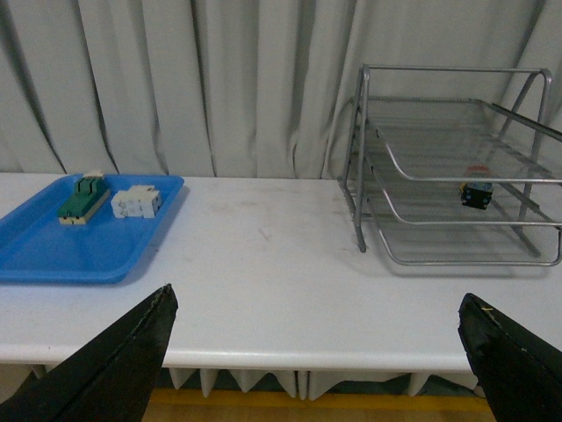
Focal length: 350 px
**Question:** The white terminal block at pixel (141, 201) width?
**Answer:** 8.5 centimeters

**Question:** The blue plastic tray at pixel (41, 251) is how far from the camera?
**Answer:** 54.6 centimeters

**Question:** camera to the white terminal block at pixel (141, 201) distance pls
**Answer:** 61.6 centimeters

